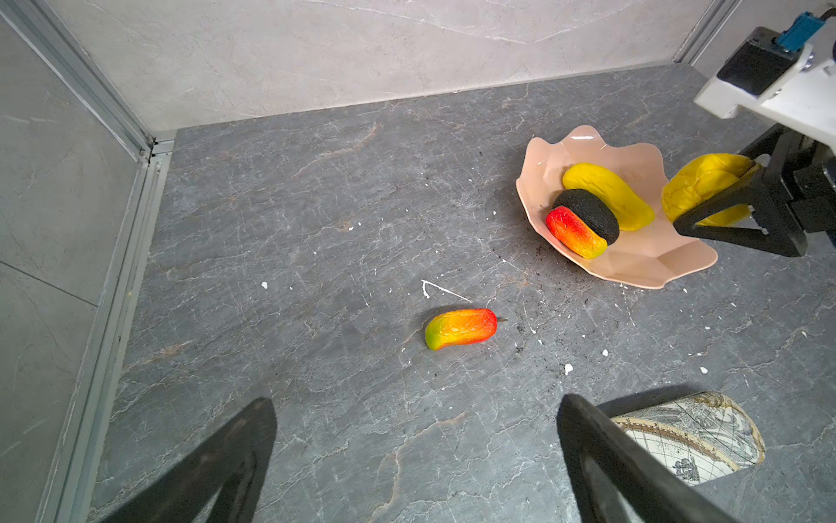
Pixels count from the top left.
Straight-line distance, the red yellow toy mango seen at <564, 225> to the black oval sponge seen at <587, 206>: 4.3 cm.
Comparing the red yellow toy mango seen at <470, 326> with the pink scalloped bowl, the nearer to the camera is the red yellow toy mango.
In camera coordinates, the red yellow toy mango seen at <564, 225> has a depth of 38.1 cm.
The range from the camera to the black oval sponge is 39.0 cm.
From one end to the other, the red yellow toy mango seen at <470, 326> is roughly 8.3 cm.
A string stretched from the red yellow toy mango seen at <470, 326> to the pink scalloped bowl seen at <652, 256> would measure 28.3 cm.
